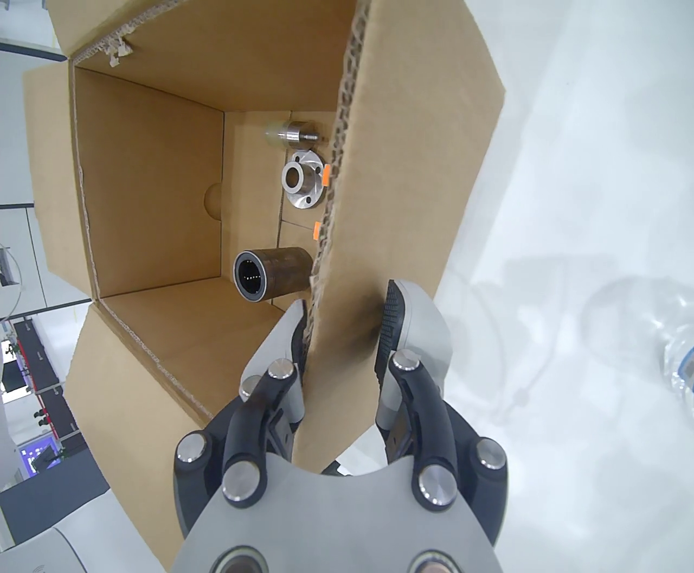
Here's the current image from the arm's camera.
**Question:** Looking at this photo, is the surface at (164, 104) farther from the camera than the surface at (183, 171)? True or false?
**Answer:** false

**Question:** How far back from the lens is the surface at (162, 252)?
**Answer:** 31.5 centimeters

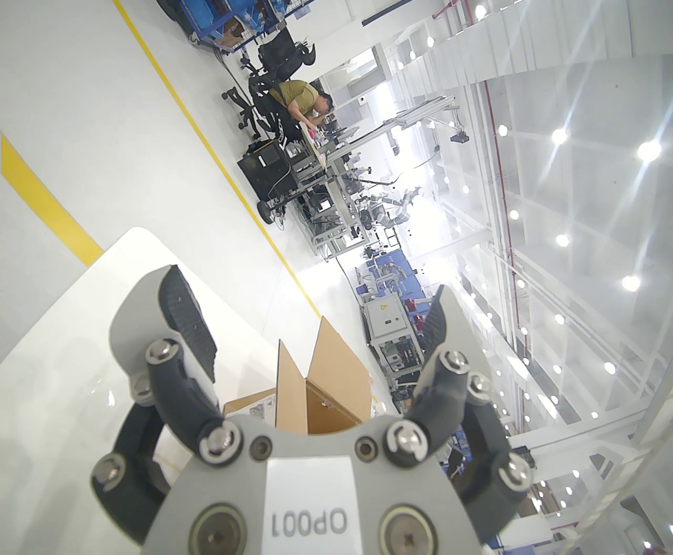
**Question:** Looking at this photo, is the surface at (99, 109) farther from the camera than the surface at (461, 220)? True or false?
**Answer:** false

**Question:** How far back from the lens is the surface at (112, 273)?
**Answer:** 37.2 centimeters

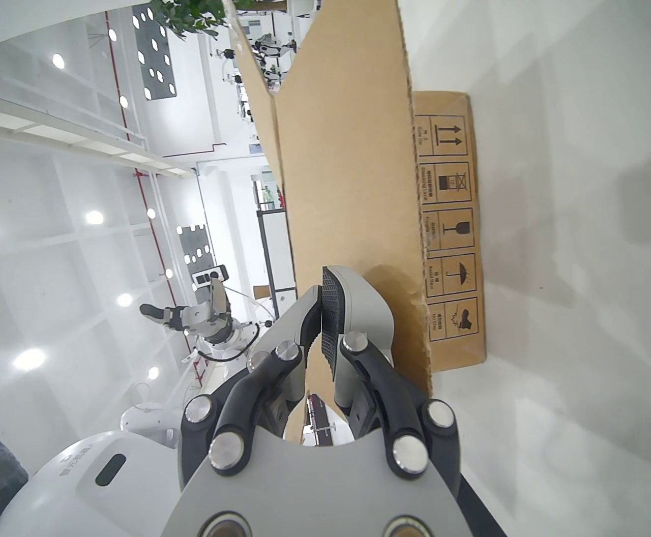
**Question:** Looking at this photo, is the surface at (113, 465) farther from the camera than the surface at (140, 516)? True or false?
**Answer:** true

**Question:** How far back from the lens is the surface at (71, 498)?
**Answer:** 32.5 centimeters

